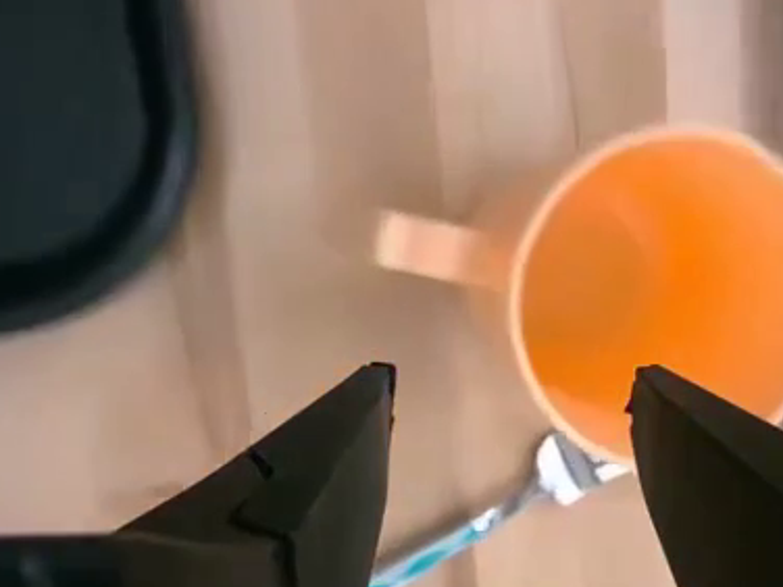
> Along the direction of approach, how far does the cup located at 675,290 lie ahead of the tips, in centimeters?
about 13.0 cm
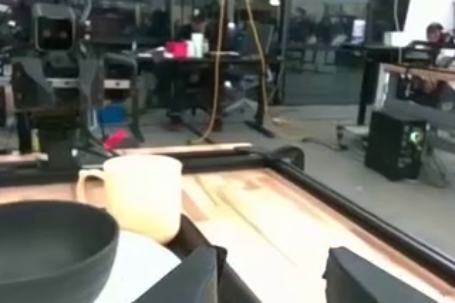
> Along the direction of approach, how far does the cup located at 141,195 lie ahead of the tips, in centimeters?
about 36.5 cm
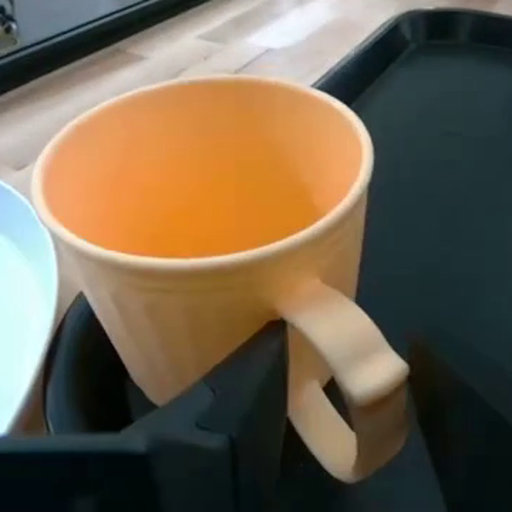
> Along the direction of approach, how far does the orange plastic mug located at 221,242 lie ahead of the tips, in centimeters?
about 7.2 cm
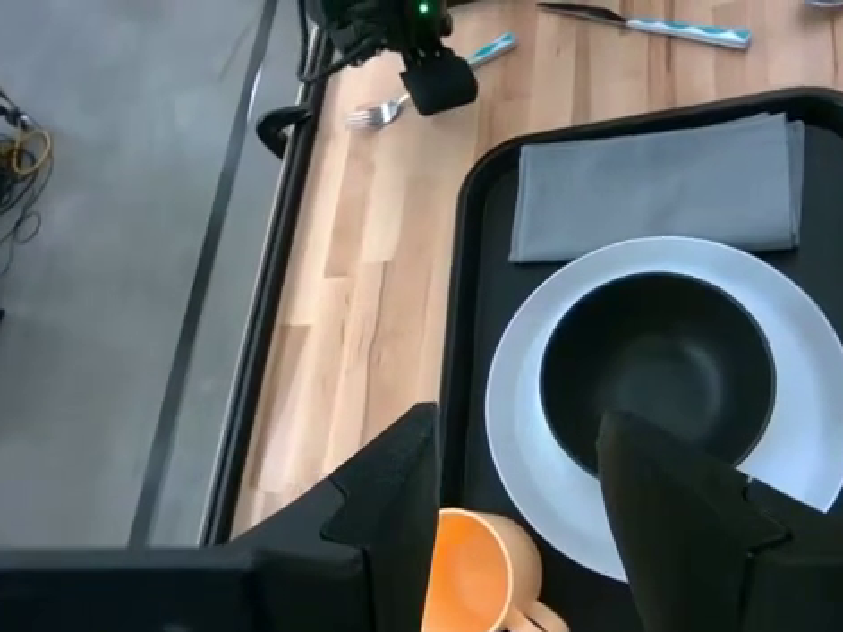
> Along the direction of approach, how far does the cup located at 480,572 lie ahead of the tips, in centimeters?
about 24.7 cm
